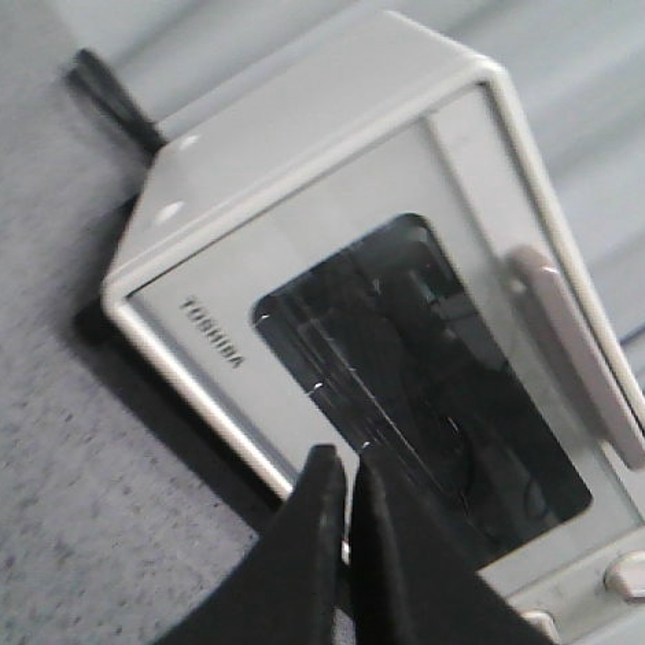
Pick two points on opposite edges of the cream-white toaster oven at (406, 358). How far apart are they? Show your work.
Real size ≈ 17.7 cm
Edges: (225, 440), (587, 278)
Apparent size = √((587 − 225)² + (440 − 278)²) = 397 px
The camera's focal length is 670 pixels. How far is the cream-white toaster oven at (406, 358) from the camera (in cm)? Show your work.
Distance = focal length × real size / apparent size = 670 × 17.7 / 397 = 29.9 cm
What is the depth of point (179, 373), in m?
0.282
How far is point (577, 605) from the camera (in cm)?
41.4
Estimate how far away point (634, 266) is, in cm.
72.6
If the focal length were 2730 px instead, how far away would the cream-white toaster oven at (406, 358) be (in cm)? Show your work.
Distance = focal length × real size / apparent size = 2730 × 17.7 / 397 = 121.7 cm
